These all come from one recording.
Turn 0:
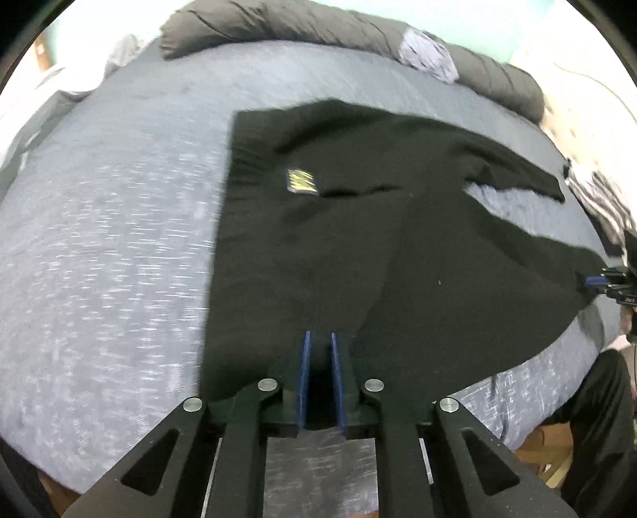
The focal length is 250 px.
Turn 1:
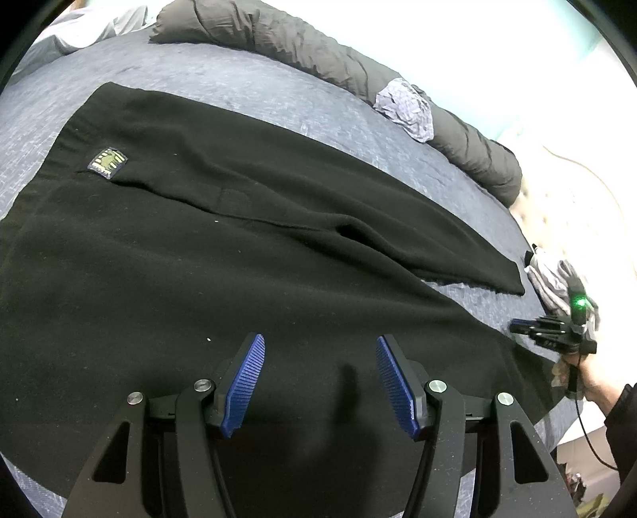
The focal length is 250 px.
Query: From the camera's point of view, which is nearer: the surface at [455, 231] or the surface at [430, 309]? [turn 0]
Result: surface at [430, 309]
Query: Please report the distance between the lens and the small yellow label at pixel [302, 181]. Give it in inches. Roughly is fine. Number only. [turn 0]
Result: 9
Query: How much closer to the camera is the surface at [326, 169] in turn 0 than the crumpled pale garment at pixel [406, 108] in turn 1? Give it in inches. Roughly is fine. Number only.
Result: 18
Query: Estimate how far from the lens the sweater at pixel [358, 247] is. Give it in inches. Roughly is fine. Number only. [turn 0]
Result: 8
